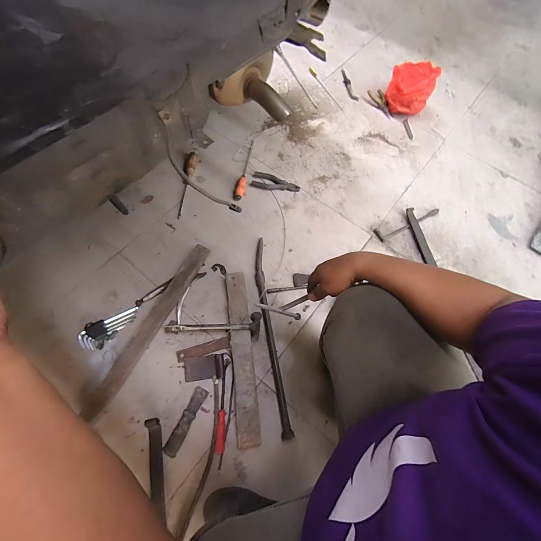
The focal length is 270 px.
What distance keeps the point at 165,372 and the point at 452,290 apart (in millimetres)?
688

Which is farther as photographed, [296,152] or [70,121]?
[296,152]

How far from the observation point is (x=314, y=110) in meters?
1.15

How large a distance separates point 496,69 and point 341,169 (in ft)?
3.15

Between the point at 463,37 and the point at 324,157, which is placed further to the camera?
the point at 463,37

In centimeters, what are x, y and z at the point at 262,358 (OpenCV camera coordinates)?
(-2.1, 24.5, 75.5)

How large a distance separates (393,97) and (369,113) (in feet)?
0.32

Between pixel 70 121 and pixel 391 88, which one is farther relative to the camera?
pixel 391 88

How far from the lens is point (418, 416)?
0.26m

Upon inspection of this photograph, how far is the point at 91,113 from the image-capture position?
0.875 ft

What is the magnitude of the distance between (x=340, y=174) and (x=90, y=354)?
99.5 cm

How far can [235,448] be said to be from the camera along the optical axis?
2.224ft

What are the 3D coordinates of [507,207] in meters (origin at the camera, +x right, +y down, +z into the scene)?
(0.848, -0.227, 0.966)

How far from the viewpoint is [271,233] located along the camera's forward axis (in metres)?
0.91

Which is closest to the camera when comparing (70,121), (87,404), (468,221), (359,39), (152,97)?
(70,121)

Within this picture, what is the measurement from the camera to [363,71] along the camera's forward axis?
1.23m

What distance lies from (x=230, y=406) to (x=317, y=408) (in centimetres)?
22.8

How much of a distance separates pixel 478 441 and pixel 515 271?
3.149 ft

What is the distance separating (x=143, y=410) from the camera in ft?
2.26

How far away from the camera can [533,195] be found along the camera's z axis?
988 mm

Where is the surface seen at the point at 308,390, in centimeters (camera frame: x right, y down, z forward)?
(10.3, 32.2, 72.7)

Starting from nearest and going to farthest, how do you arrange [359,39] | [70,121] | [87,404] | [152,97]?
1. [70,121]
2. [152,97]
3. [87,404]
4. [359,39]

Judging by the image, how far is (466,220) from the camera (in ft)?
3.15
